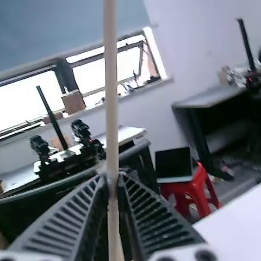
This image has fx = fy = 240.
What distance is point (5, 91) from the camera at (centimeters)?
211.7 cm

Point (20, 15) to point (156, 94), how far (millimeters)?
1376 mm

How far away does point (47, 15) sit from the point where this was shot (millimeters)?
1967 mm

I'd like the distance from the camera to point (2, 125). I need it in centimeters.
213.4 cm

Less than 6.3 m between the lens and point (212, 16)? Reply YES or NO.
YES

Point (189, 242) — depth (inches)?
3.3 in

